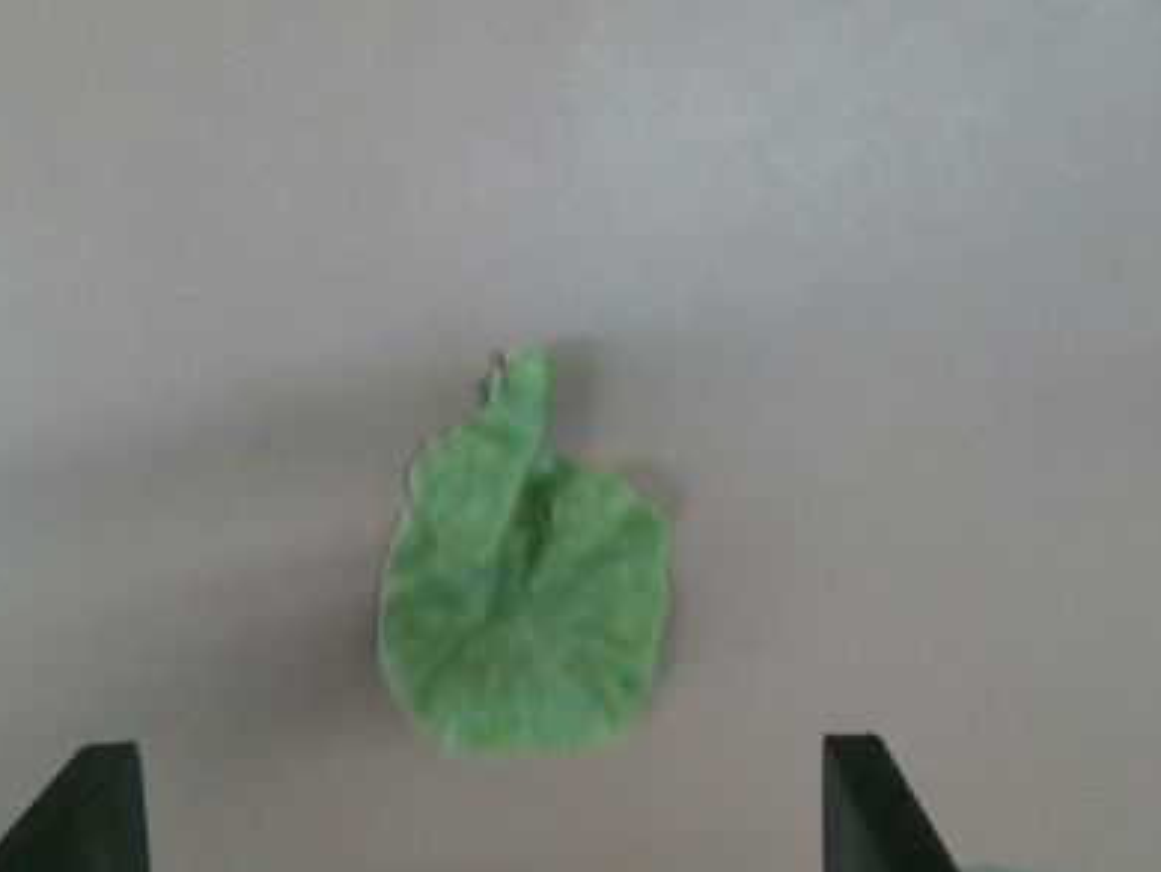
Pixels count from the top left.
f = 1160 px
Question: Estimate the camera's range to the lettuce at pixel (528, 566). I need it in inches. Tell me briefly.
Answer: The lettuce at pixel (528, 566) has a depth from the camera of 16.3 in.

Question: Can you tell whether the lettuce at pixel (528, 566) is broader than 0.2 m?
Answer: No

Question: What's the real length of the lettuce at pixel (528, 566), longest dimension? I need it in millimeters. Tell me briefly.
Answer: The estimated length of the lettuce at pixel (528, 566) is 147 mm.

